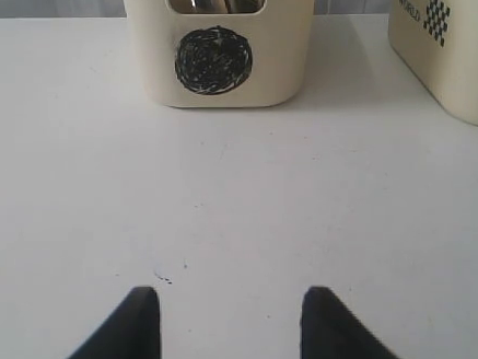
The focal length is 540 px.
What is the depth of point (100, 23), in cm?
67.9
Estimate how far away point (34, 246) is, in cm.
35.8
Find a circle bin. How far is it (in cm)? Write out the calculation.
Pixel: (201, 60)
Edge pixels: (129, 25), (311, 25)
Apparent size = 311 - 129 = 182 px
Actual size ≈ 15.6 cm
Depth = focal length * actual size / apparent size = 540 * 15.6 / 182 = 46.3 cm
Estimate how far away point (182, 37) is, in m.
0.447
